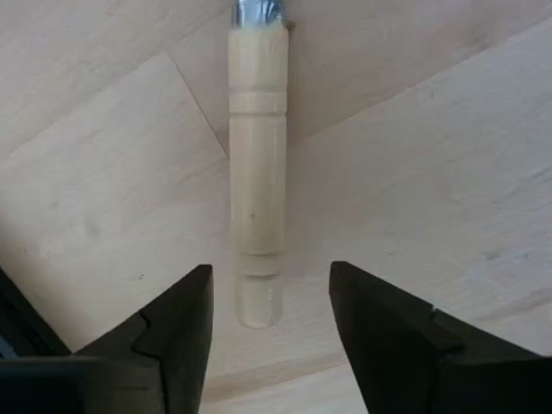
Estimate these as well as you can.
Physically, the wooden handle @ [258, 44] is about 9.1 centimetres in length.
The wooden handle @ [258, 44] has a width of 1.6 centimetres.
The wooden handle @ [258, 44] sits 10.3 centimetres from the camera.
